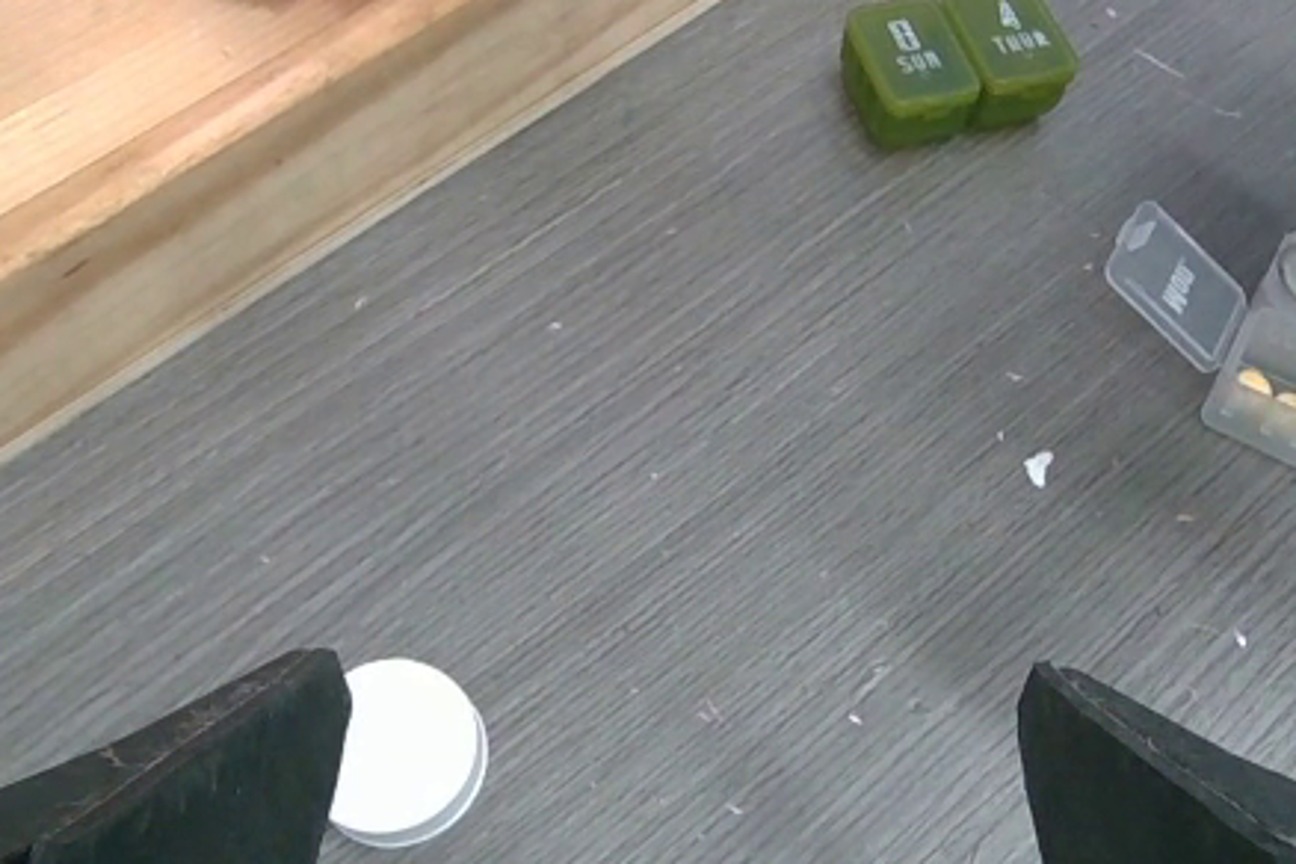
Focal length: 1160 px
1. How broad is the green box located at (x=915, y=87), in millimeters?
~33 mm
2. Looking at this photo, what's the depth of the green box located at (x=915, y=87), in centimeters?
~31.5 cm
